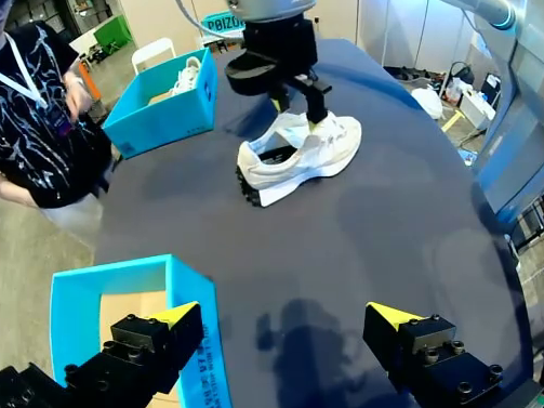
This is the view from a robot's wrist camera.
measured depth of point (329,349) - 289 millimetres
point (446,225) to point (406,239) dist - 107 millimetres
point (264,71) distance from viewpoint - 222 millimetres
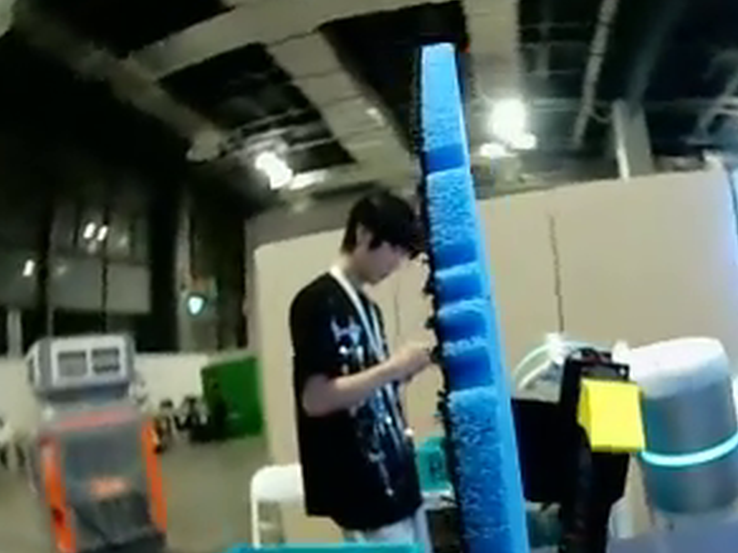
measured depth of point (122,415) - 2944 millimetres
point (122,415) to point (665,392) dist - 3192 millimetres
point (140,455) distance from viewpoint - 2967 millimetres
